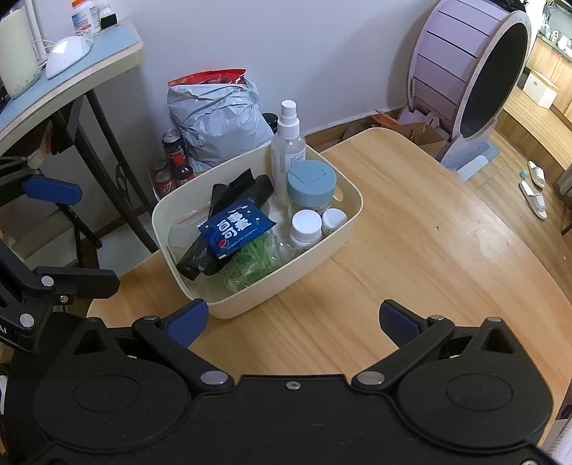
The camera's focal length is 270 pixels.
Please work out how wide the blue-lidded jar at x=311, y=186 is.

0.047 metres

Camera distance of the blue sachet at x=234, y=227?

0.259 metres

I need the actual distance from the blue sachet at x=234, y=227 to the black bag at x=200, y=259, not the on-screen one.

0.046 metres

Kindly provide the distance between the blue-lidded jar at x=311, y=186 and the spray bottle at x=288, y=150.

0.048 metres

Find the depth of the black bag at x=200, y=259.

0.244 metres

